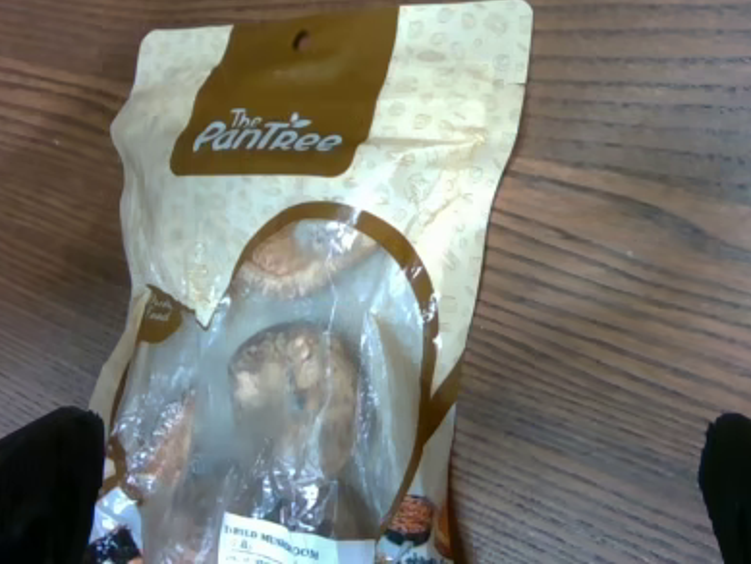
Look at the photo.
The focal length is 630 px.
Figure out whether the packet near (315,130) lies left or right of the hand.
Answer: left
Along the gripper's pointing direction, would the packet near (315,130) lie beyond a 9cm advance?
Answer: yes
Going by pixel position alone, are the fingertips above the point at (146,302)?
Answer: no
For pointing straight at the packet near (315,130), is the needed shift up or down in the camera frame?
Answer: up
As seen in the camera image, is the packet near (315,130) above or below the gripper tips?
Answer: above
